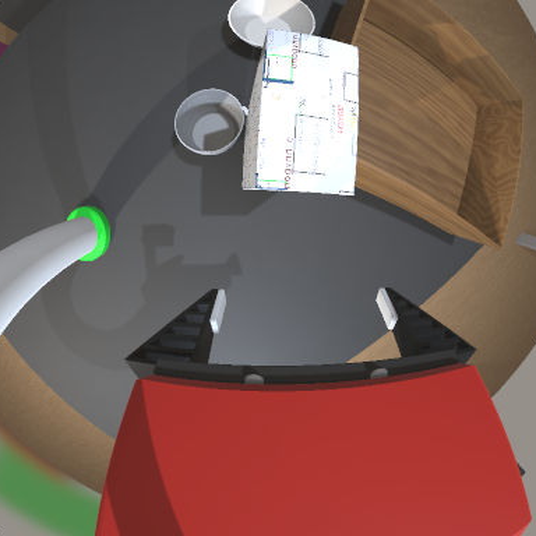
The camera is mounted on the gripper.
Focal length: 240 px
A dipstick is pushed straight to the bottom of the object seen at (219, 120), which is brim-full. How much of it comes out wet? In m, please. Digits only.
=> 0.071
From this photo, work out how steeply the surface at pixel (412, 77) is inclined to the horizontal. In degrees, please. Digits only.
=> 0
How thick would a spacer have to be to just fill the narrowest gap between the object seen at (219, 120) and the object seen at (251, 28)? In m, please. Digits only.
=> 0.100
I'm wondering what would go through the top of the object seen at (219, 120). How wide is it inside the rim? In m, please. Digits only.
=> 0.082
